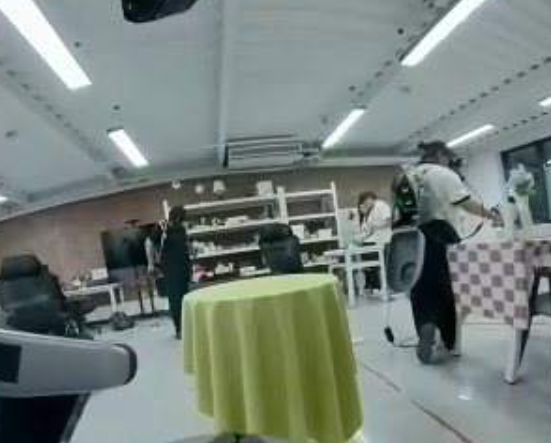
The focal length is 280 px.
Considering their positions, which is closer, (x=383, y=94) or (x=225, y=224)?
(x=383, y=94)

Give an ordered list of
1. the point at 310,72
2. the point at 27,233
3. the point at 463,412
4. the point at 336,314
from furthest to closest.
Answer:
the point at 27,233 > the point at 310,72 > the point at 463,412 > the point at 336,314

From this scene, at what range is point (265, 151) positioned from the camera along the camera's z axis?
5201 millimetres

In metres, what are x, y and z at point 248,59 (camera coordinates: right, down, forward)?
(-0.260, -1.784, 3.078)

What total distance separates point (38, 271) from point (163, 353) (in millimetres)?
1446

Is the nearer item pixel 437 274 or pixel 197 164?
pixel 437 274

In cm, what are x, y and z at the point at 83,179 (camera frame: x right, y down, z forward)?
(-369.5, -101.0, 500.5)

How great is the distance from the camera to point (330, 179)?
19.036 ft

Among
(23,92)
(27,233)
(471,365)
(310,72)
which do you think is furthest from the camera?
(27,233)

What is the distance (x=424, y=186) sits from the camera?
192.2 centimetres

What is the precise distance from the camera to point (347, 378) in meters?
0.85

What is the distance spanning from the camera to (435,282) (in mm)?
1775

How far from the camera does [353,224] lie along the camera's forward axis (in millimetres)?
5354

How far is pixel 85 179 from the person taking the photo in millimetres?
5020

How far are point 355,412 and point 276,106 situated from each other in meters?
4.10

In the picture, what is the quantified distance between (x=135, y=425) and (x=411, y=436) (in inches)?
56.16

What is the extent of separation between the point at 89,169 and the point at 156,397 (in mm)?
4659

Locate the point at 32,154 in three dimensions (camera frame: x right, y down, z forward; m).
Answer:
(-3.587, -1.244, 3.561)

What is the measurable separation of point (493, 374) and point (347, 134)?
16.023ft

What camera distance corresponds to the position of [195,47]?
273.1cm

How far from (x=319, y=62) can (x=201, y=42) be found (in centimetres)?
136.2

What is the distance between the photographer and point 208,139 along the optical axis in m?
4.83
